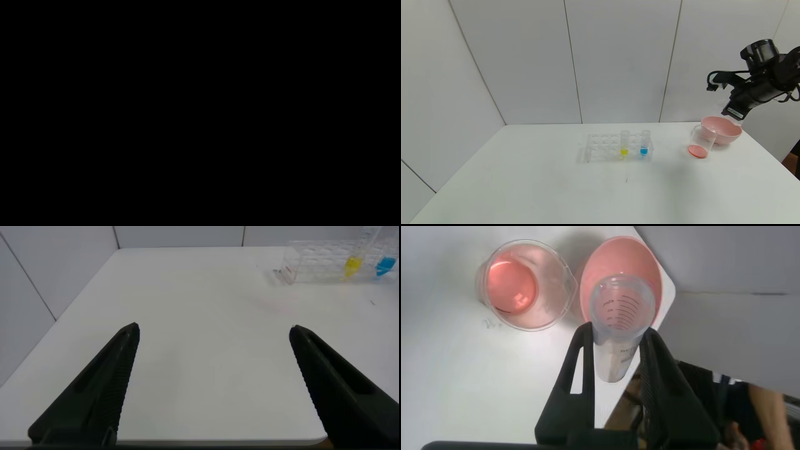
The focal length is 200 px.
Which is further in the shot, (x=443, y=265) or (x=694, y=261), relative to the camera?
(x=694, y=261)

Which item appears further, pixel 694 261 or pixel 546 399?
pixel 694 261

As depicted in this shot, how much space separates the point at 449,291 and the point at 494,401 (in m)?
0.153

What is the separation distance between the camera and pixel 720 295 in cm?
40.3

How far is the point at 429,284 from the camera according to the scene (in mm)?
217

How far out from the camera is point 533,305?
28.3cm

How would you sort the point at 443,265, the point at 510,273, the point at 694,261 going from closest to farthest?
the point at 443,265 → the point at 510,273 → the point at 694,261

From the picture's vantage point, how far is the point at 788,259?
266 millimetres

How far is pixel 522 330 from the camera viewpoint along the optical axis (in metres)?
0.276

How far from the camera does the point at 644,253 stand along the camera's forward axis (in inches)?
11.54

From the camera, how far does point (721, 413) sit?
2.883ft

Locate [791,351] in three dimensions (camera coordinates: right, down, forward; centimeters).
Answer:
(38.9, 2.3, 40.6)

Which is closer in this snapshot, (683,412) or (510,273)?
(683,412)

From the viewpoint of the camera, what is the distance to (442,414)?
25.1 cm

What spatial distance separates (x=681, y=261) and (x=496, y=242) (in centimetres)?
30.7

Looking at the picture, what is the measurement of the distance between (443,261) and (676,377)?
26.5cm

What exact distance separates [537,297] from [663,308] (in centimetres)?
27.7

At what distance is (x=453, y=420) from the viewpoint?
259 mm

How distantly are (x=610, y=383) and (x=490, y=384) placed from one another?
0.214 m

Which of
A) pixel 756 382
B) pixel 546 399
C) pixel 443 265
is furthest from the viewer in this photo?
pixel 756 382

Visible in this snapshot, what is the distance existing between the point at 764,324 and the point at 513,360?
1.512ft

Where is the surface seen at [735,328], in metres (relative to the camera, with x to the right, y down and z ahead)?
(0.309, -0.027, 0.455)

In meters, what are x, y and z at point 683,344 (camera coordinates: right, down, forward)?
(0.287, 0.015, 0.689)
